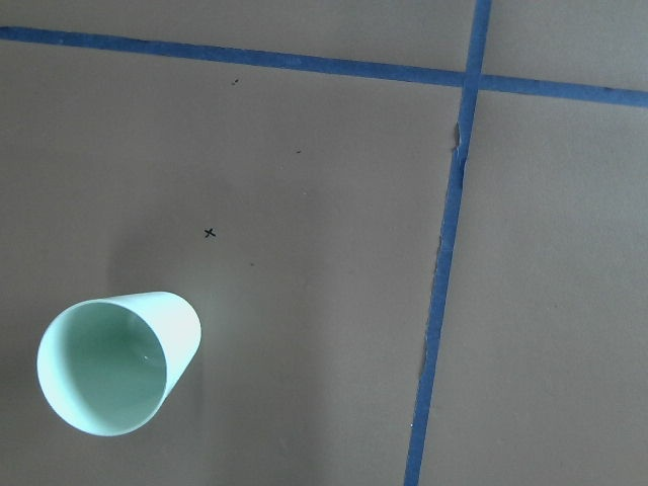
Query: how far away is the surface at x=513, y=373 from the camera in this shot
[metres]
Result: 0.322 m
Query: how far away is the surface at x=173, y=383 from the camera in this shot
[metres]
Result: 0.270 m
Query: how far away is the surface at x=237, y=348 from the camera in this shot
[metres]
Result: 0.335 m
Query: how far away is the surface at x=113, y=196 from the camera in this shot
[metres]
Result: 0.333 m
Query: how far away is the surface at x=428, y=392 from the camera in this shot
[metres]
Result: 0.328 m
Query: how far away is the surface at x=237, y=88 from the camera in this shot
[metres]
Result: 0.321 m
